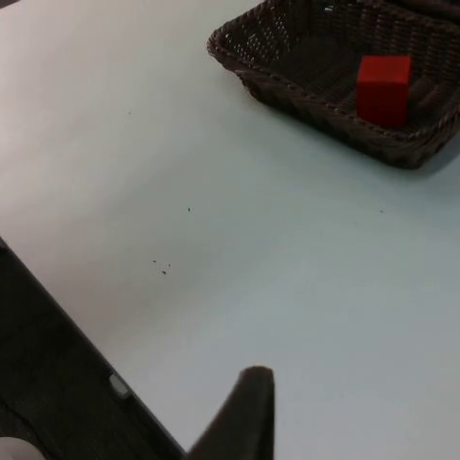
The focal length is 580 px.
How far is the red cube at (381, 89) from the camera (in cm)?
55.7
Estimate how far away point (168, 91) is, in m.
0.687
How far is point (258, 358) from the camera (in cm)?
44.3
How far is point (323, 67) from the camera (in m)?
0.674
